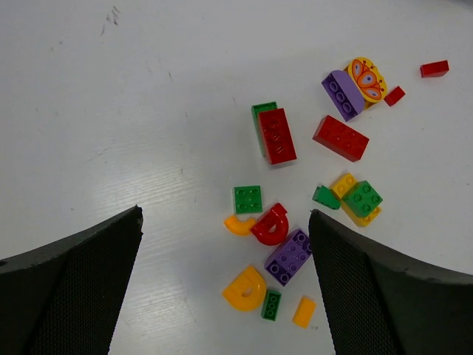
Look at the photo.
Q1. How much is the width of the yellow arch seen at <245, 292>? Round it.
A1. 0.05 metres

Q2. Grasp planning: width of the green brick seen at <248, 200>? Round it.
A2. 0.03 metres

Q3. Judging from the image, how far is the yellow arch seen at <245, 292> from the green square seen at <273, 296>? Round it.
A3. 0.03 metres

